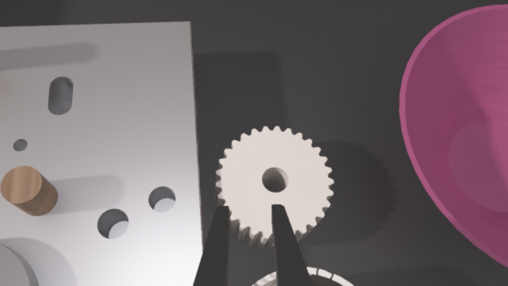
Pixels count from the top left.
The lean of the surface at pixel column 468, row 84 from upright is 44 degrees.
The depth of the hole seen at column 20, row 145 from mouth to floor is 0.6 cm.
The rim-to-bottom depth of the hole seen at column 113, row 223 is 1.8 cm.
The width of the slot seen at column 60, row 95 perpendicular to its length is 0.9 cm.
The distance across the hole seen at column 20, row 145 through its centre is 0.5 cm.
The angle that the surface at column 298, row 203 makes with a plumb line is 90 degrees.
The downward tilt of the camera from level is 66 degrees.
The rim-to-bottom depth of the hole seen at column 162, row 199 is 1.5 cm.
